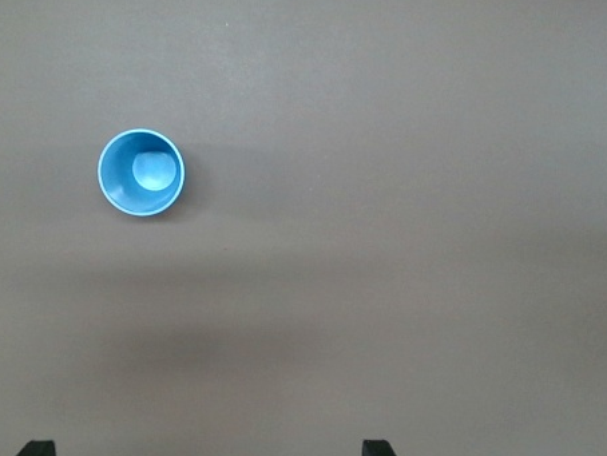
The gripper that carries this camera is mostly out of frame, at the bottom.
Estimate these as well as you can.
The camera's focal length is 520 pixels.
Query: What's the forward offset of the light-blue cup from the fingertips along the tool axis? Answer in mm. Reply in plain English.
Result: Still 415 mm.
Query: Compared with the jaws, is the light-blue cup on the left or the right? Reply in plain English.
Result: The light-blue cup? left.
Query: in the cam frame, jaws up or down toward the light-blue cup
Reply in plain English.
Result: In the picture, up.
